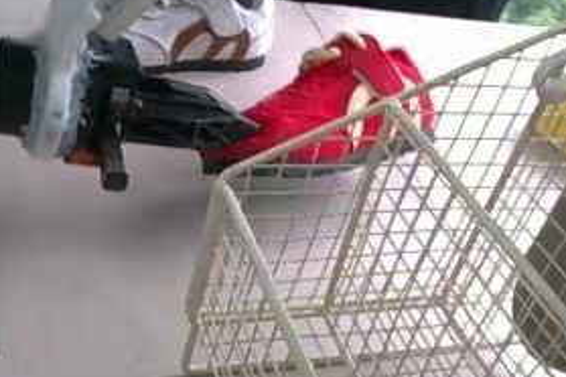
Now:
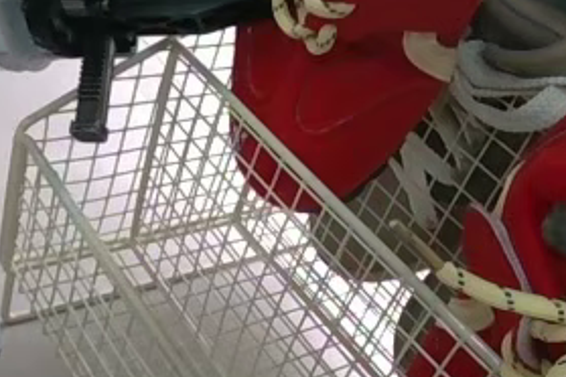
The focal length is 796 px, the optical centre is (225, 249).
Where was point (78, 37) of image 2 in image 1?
moved
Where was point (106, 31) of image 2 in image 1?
moved
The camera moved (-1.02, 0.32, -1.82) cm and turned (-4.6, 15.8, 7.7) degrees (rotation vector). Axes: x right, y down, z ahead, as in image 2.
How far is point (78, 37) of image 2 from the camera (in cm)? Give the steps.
Match in image 1: it moved, so can't triangulate
Depth ≈ 27.7 cm
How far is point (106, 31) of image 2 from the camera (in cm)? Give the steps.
Match in image 1: it moved, so can't triangulate
Depth ≈ 27.5 cm
